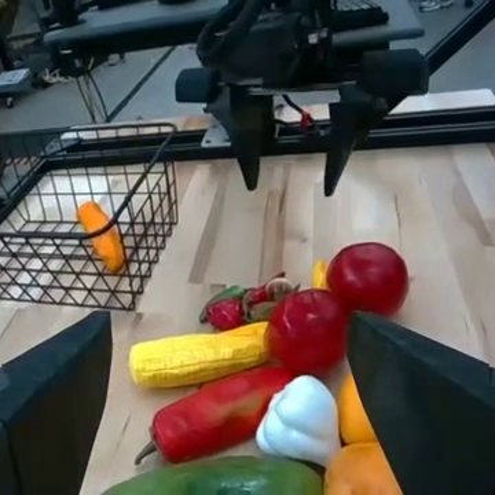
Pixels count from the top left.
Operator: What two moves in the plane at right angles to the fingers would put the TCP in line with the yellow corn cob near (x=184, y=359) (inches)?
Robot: 0.6 inches left; 5.9 inches down
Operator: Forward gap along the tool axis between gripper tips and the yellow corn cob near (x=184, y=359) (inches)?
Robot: 8.4 inches
